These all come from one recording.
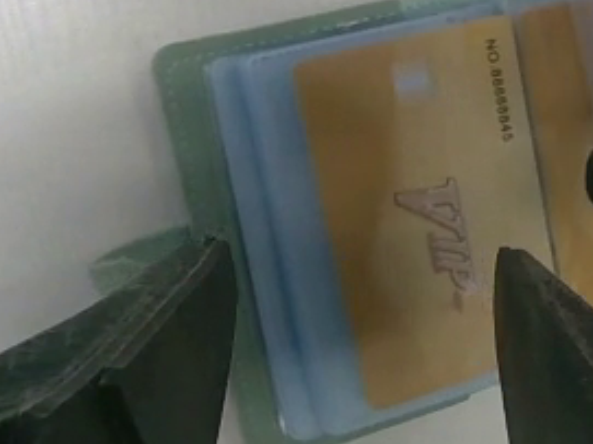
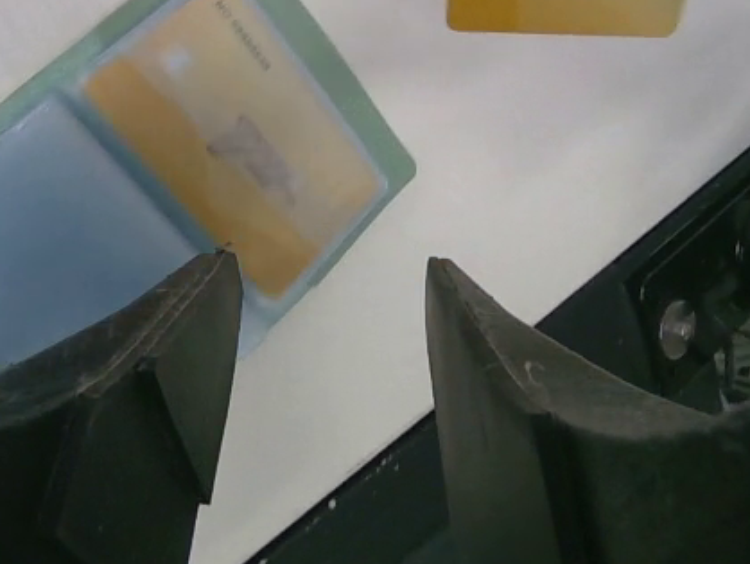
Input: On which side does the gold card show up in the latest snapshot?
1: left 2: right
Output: 1
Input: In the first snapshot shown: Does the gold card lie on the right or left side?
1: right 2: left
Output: 1
